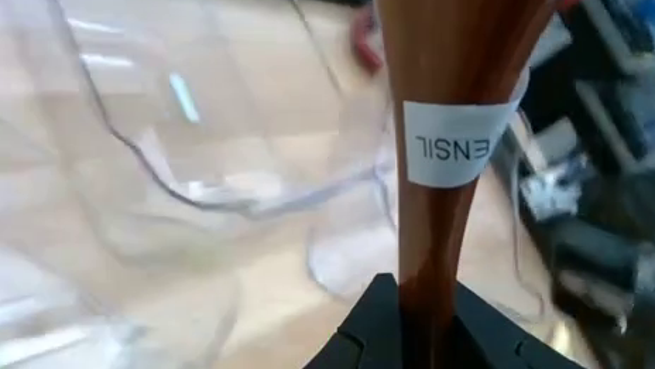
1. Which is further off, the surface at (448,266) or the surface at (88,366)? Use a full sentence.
When the surface at (448,266) and the surface at (88,366) are compared by camera distance, the farther is the surface at (88,366).
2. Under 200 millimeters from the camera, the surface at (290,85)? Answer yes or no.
No
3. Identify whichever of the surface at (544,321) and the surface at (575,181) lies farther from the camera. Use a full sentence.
Of the surface at (544,321) and the surface at (575,181), the camera is farther from the surface at (575,181).
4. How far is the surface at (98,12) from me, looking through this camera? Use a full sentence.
The surface at (98,12) appears at a camera distance of 349 millimeters.
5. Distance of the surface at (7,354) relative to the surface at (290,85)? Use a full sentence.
Taking depth into account, the surface at (290,85) and the surface at (7,354) are 296 millimeters apart.
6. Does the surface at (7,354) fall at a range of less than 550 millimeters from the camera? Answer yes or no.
Yes
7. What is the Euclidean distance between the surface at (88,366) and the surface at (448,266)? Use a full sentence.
A string stretched from the surface at (88,366) to the surface at (448,266) would measure 236 millimeters.
